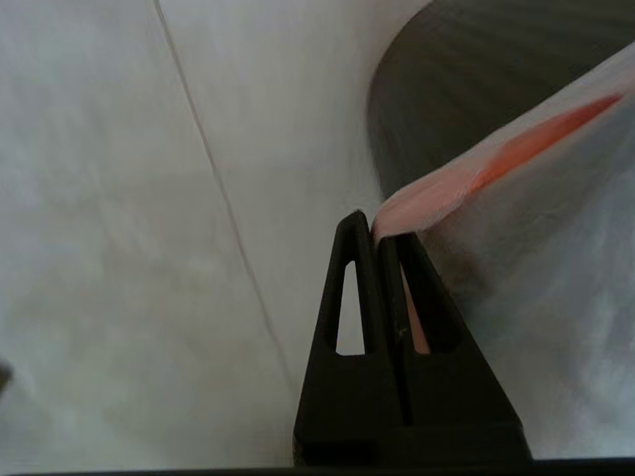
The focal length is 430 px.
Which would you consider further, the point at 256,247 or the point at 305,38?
the point at 256,247

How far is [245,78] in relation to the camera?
0.33 meters

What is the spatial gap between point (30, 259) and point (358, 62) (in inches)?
13.88

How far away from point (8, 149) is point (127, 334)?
8.61 inches

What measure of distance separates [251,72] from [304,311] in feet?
0.83

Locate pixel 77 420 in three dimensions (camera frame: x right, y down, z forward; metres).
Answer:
(-0.306, 0.233, 0.553)

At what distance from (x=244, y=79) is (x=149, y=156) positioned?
0.10 metres

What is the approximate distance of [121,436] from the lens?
575 millimetres

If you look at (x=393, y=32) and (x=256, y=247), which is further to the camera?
(x=256, y=247)

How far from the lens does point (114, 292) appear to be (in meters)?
0.44

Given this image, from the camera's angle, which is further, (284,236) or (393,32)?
(284,236)

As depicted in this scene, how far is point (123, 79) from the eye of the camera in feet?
1.07

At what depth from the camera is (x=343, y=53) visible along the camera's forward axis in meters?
0.32

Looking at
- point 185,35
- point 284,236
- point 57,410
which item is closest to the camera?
point 185,35

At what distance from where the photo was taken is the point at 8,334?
0.47m

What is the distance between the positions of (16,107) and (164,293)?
205mm

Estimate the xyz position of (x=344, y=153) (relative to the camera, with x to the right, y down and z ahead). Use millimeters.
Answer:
(23, -73, 370)

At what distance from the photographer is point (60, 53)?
31.5 cm

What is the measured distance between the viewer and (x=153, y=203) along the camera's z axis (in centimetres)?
38.6

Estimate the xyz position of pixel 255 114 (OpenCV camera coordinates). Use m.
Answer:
(-0.049, -0.099, 0.346)

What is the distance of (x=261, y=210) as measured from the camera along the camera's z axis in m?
0.40

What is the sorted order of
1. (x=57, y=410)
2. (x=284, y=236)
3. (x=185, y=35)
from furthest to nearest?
1. (x=57, y=410)
2. (x=284, y=236)
3. (x=185, y=35)

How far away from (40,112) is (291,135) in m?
0.19
